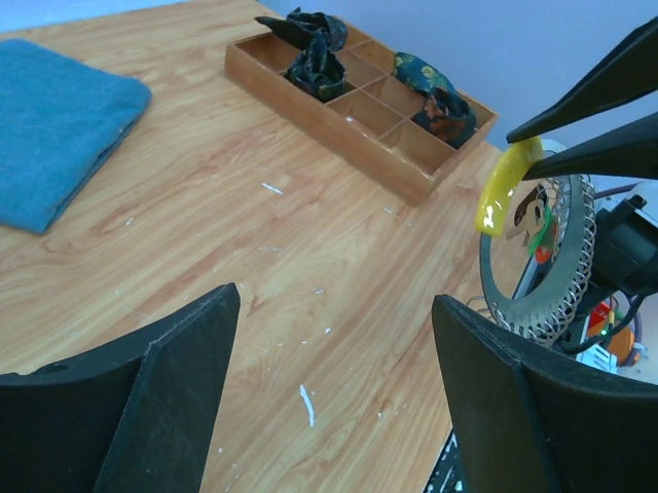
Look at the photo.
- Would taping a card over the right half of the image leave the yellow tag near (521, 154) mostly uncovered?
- no
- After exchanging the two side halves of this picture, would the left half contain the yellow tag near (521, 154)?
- yes
